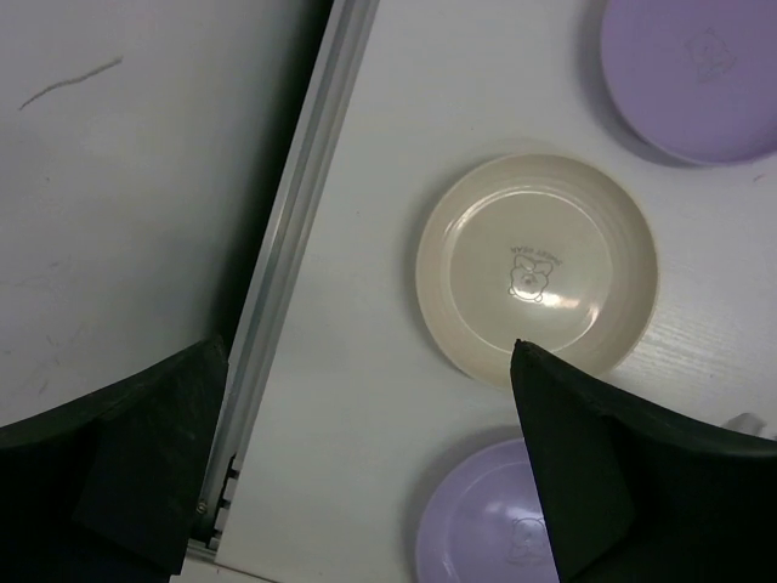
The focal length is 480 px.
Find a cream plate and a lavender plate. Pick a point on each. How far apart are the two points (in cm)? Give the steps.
Cream plate: pixel (538, 249), depth: about 40.4 cm
Lavender plate: pixel (481, 533), depth: about 41.3 cm
Gap across the image: about 25.2 cm
Depth gap = 41.3 - 40.4 = 0.9 cm
Total distance = sqrt(gap across the image^2 + depth gap^2) = sqrt(25.2^2 + 0.9^2) = 25.2 cm
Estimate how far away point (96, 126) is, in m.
0.26
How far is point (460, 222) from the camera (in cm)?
40.2
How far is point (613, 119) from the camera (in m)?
0.40
